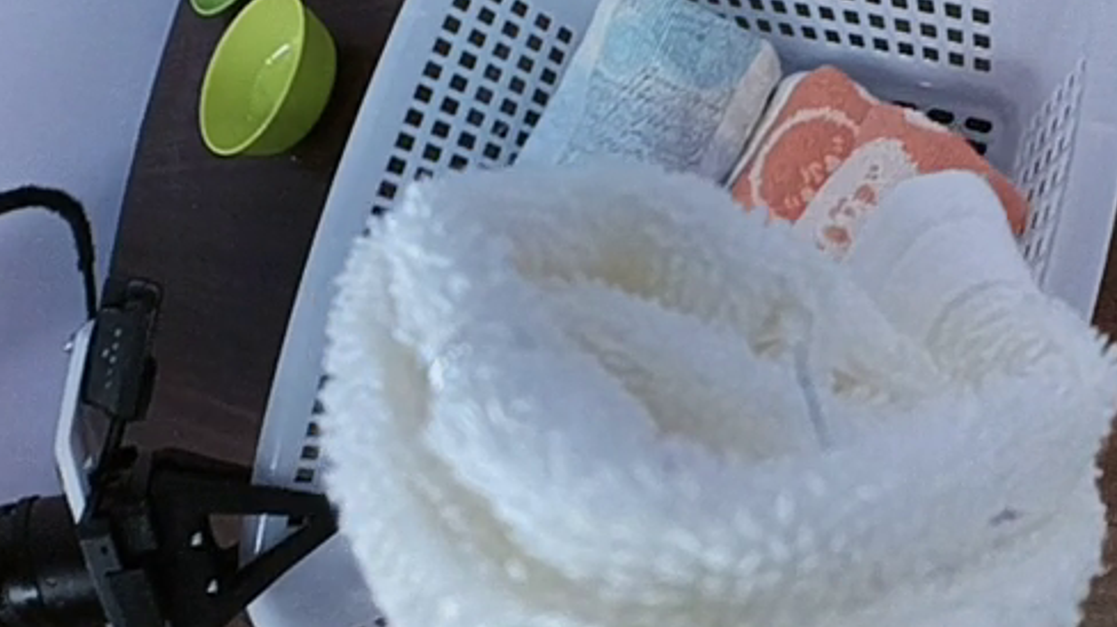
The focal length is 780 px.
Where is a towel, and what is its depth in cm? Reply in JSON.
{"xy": [667, 85], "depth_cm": 27.4}
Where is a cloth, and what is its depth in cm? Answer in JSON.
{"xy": [829, 147], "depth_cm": 26.1}
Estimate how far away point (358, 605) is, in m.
0.291
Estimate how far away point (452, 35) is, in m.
0.302
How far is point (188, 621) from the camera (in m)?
0.237
